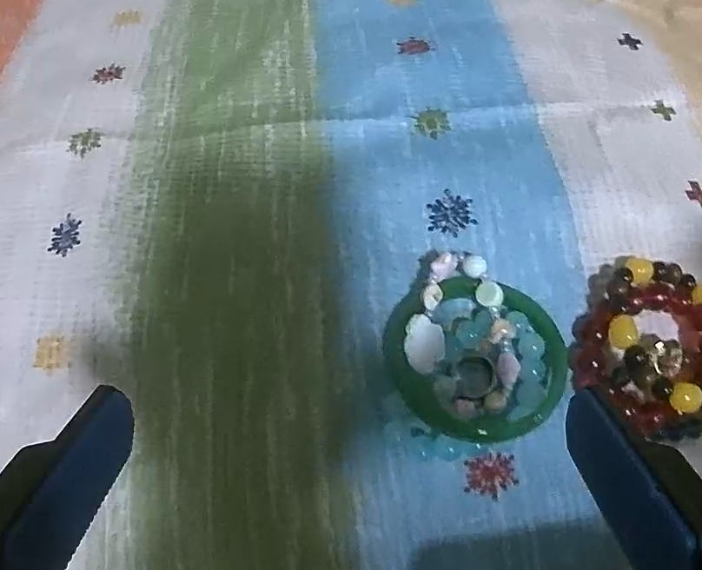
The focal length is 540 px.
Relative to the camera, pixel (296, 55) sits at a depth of 29.2 centimeters.
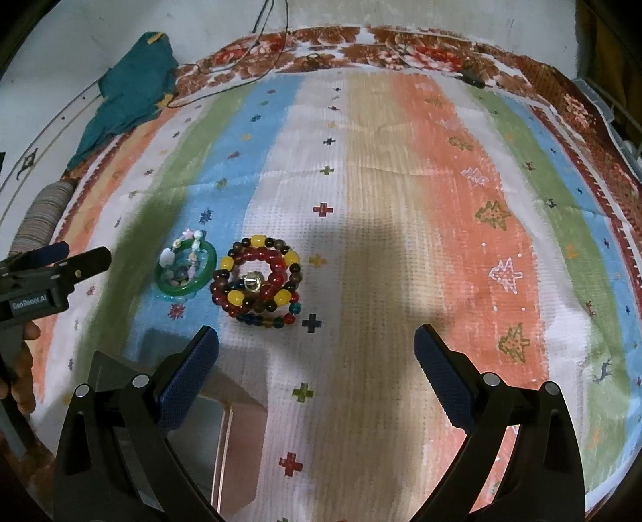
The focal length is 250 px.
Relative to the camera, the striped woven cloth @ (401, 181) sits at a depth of 25.7 centimeters.
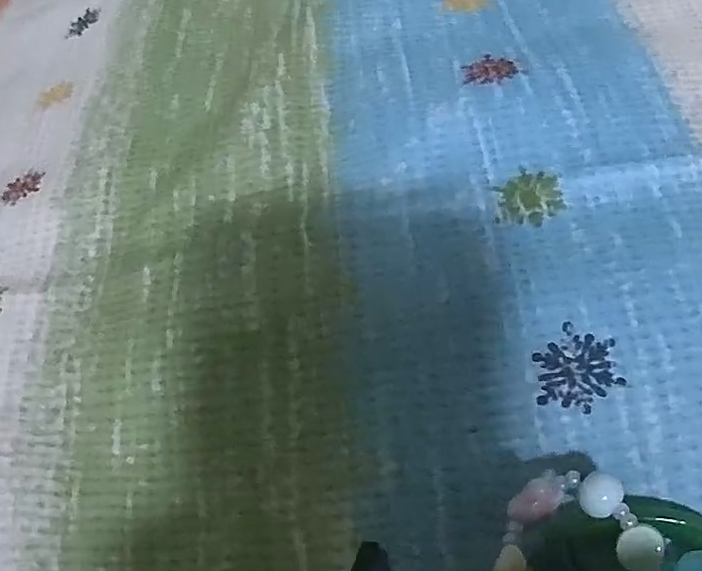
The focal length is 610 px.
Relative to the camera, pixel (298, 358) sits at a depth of 16.4 centimeters.
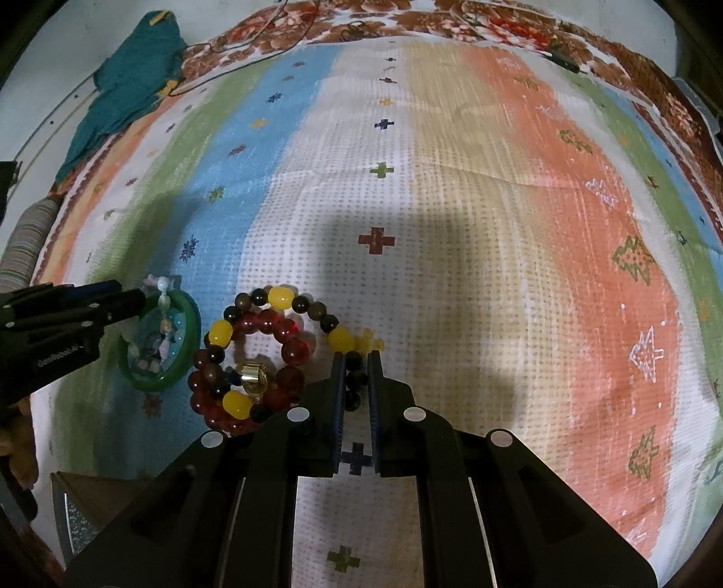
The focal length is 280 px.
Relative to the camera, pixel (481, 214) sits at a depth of 15.4 centimeters.
